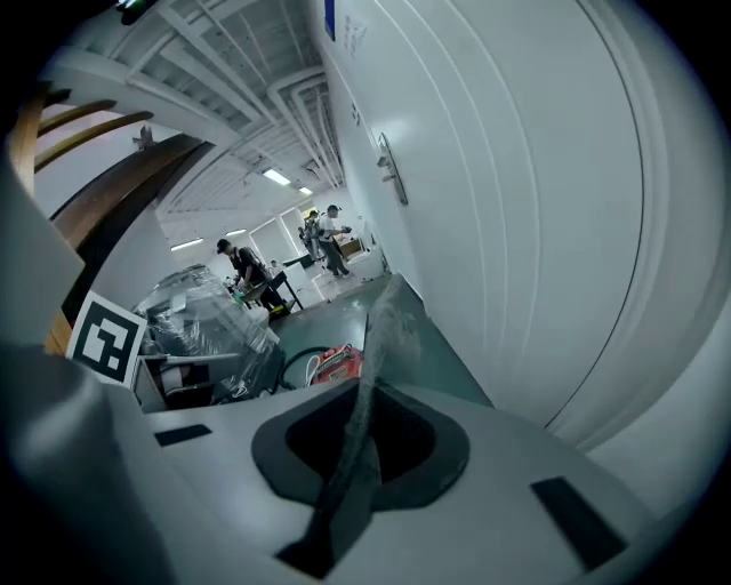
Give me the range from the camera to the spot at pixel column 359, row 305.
6.2 feet
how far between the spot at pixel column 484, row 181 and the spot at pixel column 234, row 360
1.6 feet
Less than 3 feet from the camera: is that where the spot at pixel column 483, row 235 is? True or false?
true
